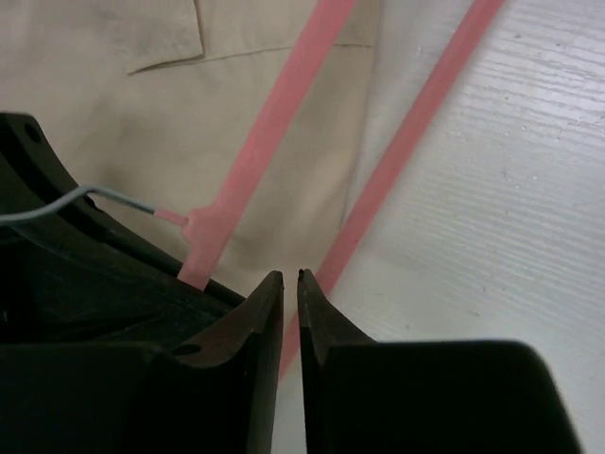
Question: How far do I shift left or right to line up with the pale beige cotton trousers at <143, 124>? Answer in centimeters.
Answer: 9.7 left

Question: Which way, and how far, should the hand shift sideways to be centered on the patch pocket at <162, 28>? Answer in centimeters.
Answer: 7.6 left

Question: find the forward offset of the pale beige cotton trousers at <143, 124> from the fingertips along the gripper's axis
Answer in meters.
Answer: 0.123

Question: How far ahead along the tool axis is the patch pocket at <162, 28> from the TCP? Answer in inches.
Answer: 5.7

